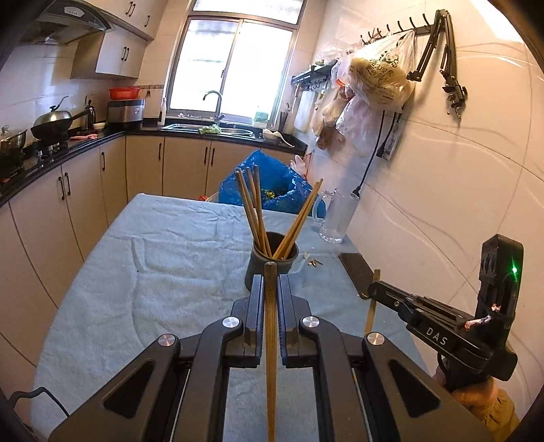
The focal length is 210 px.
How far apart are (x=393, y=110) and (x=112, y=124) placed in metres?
1.808

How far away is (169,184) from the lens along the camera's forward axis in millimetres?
1506

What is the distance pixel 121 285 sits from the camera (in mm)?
298

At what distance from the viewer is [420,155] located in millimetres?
495

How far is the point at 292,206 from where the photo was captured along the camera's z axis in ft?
2.495

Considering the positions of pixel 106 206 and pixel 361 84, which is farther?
pixel 106 206

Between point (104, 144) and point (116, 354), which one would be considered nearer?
point (116, 354)

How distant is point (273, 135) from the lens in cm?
149.4

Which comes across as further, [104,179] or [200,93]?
[200,93]

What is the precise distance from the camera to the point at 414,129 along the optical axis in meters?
0.505

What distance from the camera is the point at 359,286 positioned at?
17.94 inches

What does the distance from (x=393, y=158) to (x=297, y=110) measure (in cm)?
134.7

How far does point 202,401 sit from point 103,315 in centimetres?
33.4

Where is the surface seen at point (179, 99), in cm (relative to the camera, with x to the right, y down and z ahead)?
(-92.8, -128.6, 168.7)

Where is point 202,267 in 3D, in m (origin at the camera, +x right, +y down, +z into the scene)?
(-0.140, 0.082, 0.404)

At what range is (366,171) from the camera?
0.755 metres

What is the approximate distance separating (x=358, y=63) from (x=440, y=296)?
726 millimetres

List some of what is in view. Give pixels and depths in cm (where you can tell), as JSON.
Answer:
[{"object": "dark round holder", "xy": [258, 264], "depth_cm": 34.3}, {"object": "wooden chopstick", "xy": [271, 340]}]
